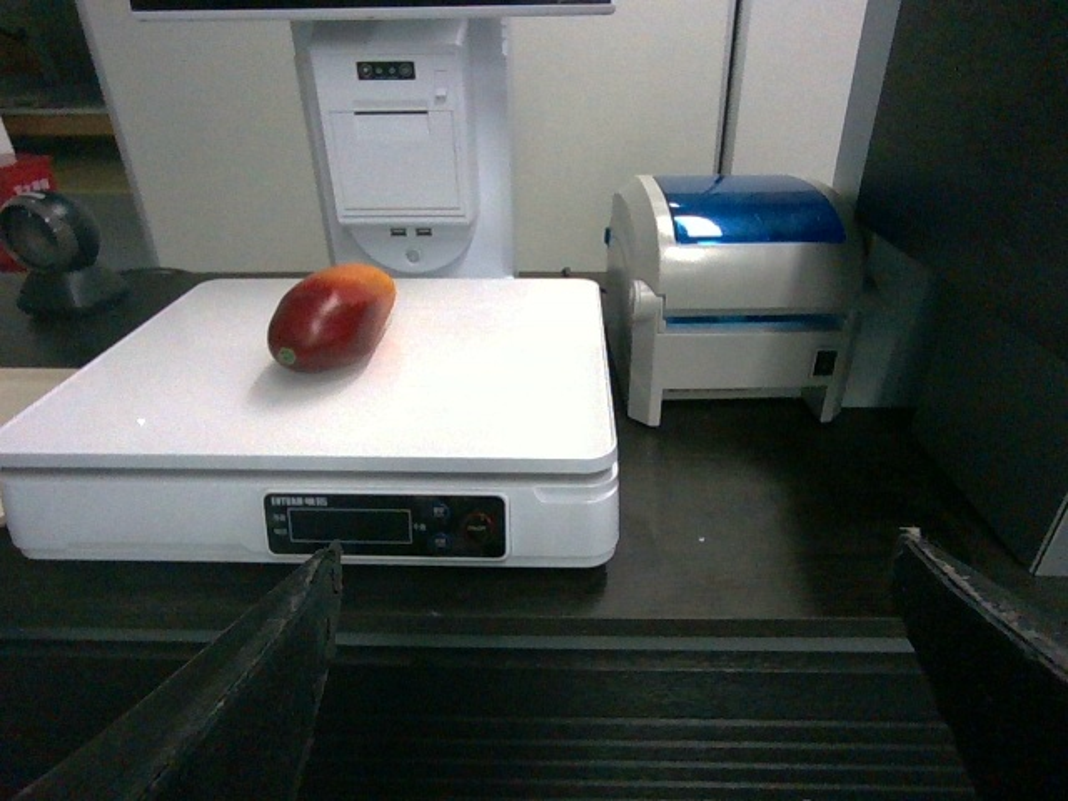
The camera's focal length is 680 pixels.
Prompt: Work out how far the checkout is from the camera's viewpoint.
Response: 0.40 meters

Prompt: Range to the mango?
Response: 0.41 meters

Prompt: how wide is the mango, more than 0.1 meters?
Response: no

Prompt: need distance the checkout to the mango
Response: 0.31 meters

